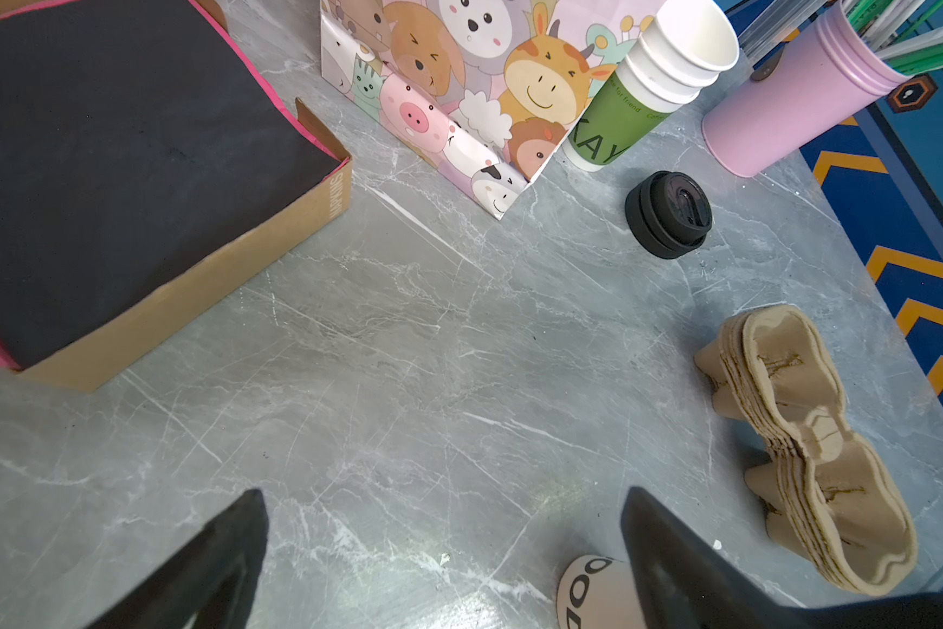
Query: If you stood beside the camera facing the same way as the lens, which side is the black napkin seen at [108, 151] on, right or left?
Result: left
Query: Turning the photo upside down by flipping it top to bottom, on which side would the shallow cardboard box seen at [276, 236] appear, left or right?
Result: left
Query: To get the black napkin seen at [108, 151] out of the picture by the shortest sideways route, do I slide it right or left?
Result: left
